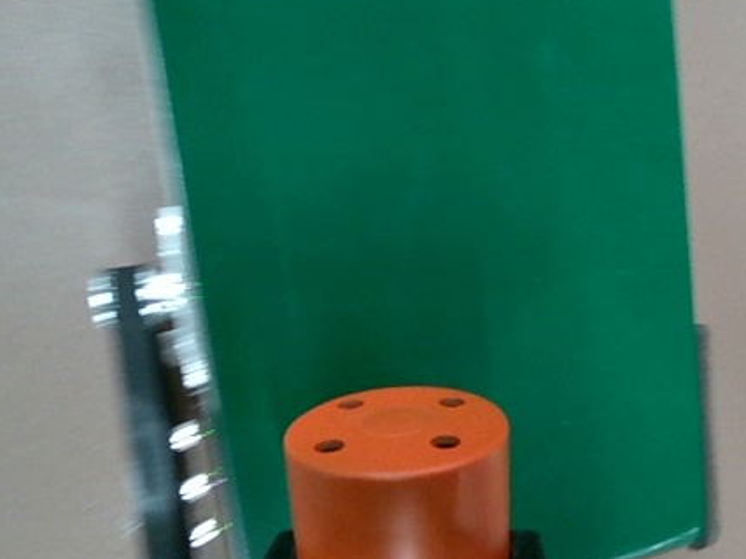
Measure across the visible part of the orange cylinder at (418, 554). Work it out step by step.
Physical span ≈ 4.0 cm
Edge pixels: (299, 556), (507, 554)
Span in the image = √((507 − 299)² + (556 − 554)²) = 208 px
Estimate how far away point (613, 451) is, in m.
0.216
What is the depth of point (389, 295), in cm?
19.0
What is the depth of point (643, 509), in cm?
22.3
